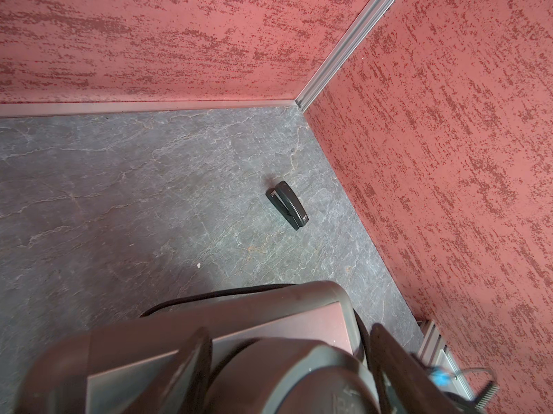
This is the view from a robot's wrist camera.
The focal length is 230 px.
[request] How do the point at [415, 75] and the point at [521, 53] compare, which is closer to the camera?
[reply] point at [521, 53]
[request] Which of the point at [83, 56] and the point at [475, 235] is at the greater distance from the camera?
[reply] point at [475, 235]
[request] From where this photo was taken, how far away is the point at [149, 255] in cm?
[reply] 35.6
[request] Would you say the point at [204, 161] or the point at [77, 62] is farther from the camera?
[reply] point at [204, 161]
